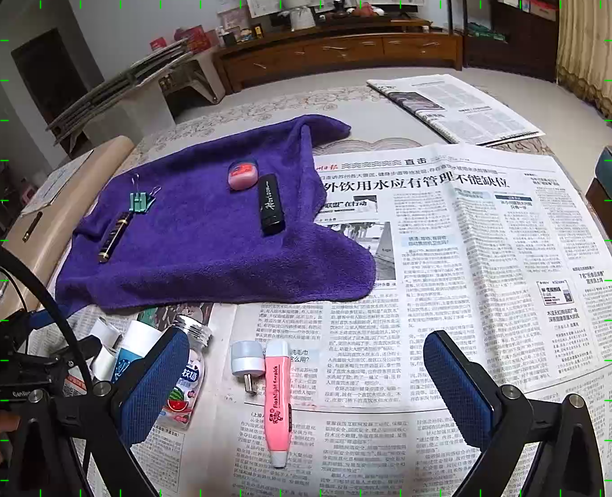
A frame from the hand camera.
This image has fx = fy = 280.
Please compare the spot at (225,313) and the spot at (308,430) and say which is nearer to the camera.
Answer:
The spot at (308,430)
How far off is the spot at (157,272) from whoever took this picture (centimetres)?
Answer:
About 20.8 centimetres
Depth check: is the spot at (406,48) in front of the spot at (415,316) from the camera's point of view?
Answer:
No
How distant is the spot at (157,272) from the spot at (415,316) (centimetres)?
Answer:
About 20.6 centimetres
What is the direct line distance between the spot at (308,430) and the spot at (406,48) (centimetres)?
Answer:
About 215.0 centimetres
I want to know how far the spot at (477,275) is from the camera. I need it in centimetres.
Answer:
About 18.5 centimetres
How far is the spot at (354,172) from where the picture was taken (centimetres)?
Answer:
About 28.9 centimetres
